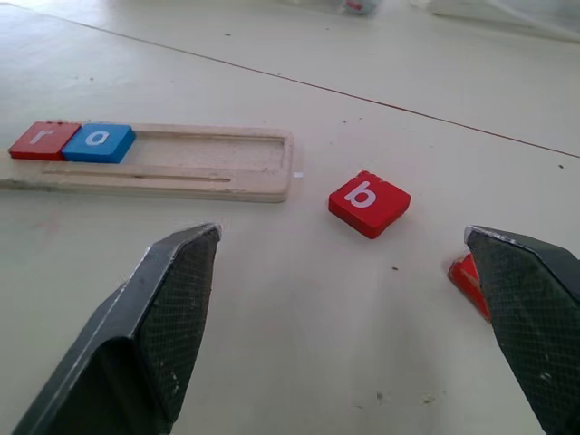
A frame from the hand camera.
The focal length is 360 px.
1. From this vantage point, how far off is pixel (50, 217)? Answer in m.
0.172
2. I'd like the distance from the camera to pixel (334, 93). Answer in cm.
25.7
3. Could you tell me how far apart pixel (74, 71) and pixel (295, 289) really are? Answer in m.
0.256
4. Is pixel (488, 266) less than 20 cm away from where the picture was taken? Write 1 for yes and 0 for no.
1
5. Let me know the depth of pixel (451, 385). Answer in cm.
12.2
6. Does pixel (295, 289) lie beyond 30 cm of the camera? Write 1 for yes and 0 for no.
0
